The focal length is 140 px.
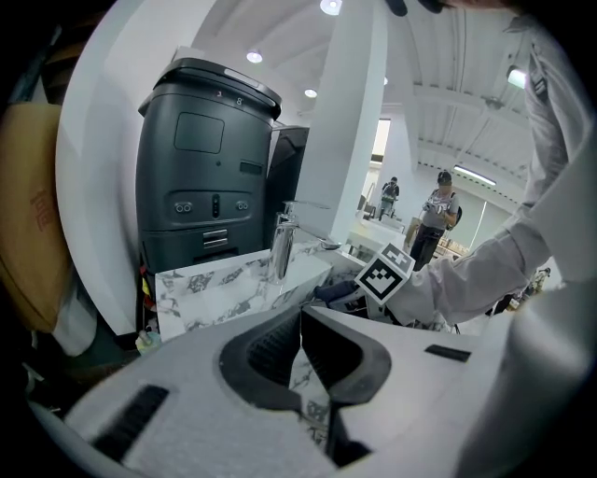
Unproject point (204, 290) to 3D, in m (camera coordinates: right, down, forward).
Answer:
(-0.174, 0.098, 0.224)

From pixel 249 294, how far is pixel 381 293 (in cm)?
23.4

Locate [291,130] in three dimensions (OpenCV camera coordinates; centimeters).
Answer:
(-4.4, -67.2, 75.2)

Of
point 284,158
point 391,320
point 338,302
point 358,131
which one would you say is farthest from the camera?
point 284,158

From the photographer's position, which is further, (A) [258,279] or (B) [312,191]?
(B) [312,191]

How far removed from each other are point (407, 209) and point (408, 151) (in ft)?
6.264

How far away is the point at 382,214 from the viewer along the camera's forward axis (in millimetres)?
1872

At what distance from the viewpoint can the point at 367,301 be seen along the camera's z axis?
227mm

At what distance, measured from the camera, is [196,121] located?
1.012 feet

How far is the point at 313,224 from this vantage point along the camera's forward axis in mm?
609

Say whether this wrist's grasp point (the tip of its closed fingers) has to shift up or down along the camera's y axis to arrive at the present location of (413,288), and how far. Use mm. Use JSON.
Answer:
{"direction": "down", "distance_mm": 31}

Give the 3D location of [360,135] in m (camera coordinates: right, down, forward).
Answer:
(0.232, -0.382, 0.434)

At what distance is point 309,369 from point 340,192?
1.766 ft

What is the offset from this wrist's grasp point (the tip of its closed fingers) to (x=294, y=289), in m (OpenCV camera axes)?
(-0.017, 0.061, 0.189)

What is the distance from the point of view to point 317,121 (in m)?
0.513

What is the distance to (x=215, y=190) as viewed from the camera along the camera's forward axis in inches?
18.10

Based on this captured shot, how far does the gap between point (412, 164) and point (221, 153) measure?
17.508 feet

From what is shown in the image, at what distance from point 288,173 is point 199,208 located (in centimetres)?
56.1

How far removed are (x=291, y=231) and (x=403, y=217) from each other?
201.50 inches

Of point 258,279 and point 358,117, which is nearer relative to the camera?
point 258,279

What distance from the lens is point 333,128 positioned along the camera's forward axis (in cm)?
47.0

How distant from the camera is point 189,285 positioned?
0.200 m

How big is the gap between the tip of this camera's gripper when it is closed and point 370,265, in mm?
154

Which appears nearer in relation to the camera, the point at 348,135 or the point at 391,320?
the point at 391,320

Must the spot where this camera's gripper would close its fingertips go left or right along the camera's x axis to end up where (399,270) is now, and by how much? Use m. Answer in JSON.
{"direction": "right", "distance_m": 0.148}

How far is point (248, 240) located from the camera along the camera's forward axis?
66.3 cm

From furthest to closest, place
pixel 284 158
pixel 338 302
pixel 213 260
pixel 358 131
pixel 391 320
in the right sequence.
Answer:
pixel 284 158
pixel 213 260
pixel 358 131
pixel 338 302
pixel 391 320
